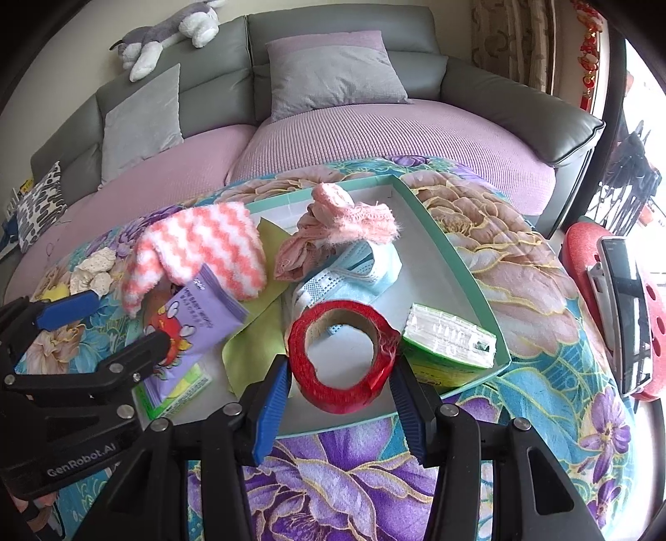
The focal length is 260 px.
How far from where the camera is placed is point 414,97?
2.327 feet

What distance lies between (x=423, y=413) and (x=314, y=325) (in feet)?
0.231

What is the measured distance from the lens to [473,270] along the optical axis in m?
0.199

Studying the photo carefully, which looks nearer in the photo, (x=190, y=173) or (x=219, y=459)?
(x=219, y=459)

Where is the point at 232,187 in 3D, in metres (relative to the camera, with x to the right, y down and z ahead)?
(-0.164, -0.166, 0.352)

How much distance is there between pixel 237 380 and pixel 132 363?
0.275ft

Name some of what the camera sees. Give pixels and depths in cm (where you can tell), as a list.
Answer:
- blue face mask [354,275]: 15.7 cm
- cream lace scrunchie [94,269]
- pink cloth [333,225]: 13.7 cm
- green cloth [258,333]: 18.0 cm
- teal-rimmed white tray [455,260]: 18.7 cm
- green box [450,346]: 10.7 cm

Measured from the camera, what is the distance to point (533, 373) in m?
0.142

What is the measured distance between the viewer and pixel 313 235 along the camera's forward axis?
0.165m

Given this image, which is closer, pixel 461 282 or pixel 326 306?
pixel 326 306

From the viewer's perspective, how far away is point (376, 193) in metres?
0.273

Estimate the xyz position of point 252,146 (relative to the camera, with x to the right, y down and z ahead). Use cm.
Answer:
(-19.4, -33.8, 49.4)

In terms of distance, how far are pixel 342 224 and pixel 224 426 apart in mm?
110

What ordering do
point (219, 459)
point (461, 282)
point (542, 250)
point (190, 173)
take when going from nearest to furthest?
1. point (219, 459)
2. point (461, 282)
3. point (542, 250)
4. point (190, 173)

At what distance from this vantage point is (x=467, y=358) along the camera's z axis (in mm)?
102

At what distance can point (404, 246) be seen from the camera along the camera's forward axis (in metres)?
0.230

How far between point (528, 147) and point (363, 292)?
26.23 inches

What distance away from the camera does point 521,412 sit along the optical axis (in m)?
0.130
